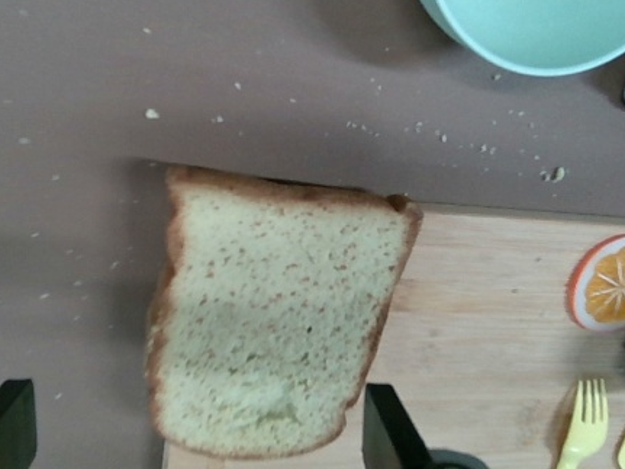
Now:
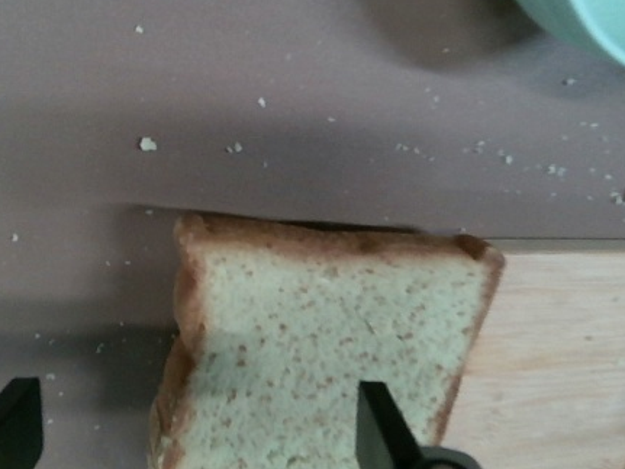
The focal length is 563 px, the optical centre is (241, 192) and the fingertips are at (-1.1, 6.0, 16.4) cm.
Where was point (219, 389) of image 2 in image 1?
[193, 294]
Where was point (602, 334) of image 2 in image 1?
[527, 289]
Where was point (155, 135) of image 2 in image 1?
[157, 108]
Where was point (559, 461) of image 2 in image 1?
[492, 396]
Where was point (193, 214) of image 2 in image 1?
[182, 166]
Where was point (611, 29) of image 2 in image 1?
[487, 41]
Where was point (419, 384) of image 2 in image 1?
[354, 307]
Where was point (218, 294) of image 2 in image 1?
[193, 221]
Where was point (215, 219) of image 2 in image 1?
[196, 169]
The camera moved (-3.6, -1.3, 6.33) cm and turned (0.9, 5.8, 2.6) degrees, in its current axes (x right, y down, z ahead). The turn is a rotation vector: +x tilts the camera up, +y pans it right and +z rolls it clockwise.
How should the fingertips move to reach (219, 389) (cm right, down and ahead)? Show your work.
In image 1: (193, 294)
Lens distortion: small
With the camera's turn undone = (193, 294) rotated by (-0.9, -5.8, -2.6) degrees = (140, 308)
Parallax in y = 308 - 389 = -81 px
Pixels from centre = 308 - 192 = 116 px
Depth = (focal length × move down - pixels from centre × move ahead) / parallax = (563 × (-1.3) - 116 × 6.33) / (-81) = (-731.9 - 734.28) / (-81) = -1466.18 / (-81) = 18.1 cm
Right of the camera = (x - centre x) × depth / focal length = (219 - 241) × 18.1 / 563 = -0.7 cm
Down from the camera = (y - centre y) × depth / focal length = (389 - 192) × 18.1 / 563 = 6.3 cm
From the fingertips = (right, down, depth) - fingertips = (-0.7, 6.3, 18.1) - (-1.1, 6.0, 16.4) = (0.4, 0.3, 1.7) cm
Between the fingers? no
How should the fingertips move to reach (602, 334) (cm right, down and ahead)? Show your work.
In image 1: (527, 289)
Lens distortion: small
With the camera's turn undone = (527, 289) rotated by (-0.9, -5.8, -2.6) degrees = (463, 282)
Parallax in x = 463 - 602 = -139 px
Pixels from centre = 463 - 241 = 222 px
Depth = (focal length × move right - pixels from centre × move ahead) / parallax = (563 × (-3.6) - 222 × 6.33) / (-139) = (-2026.8 - 1405.26) / (-139) = -3432.06 / (-139) = 24.7 cm
Right of the camera ≈ 16.0 cm
Down from the camera ≈ 6.3 cm
From the fingertips = (right, down, depth) - fingertips = (16.0, 6.3, 24.7) - (-1.1, 6.0, 16.4) = (17.1, 0.3, 8.3) cm
Between the fingers? no
